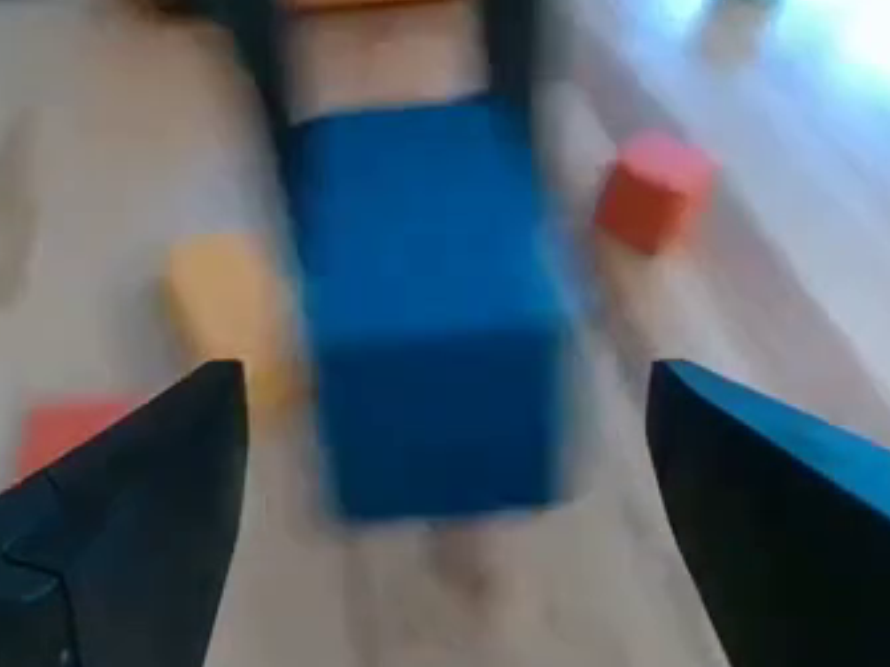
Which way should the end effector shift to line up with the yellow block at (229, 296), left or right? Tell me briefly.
Confirmed: left.

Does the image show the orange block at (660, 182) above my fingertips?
Yes.

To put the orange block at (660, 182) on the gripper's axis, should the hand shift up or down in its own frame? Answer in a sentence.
Move the gripper down.

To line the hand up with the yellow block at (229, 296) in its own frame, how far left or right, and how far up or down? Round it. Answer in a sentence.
Move the gripper 5 centimetres left and 5 centimetres down.

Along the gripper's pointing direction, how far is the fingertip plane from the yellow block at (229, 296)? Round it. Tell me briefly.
Approx. 14 centimetres.

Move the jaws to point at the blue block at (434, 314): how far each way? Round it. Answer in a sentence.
Correction is 0 centimetres left and 2 centimetres up.

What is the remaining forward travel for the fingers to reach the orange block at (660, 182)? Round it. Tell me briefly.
19 centimetres ahead.

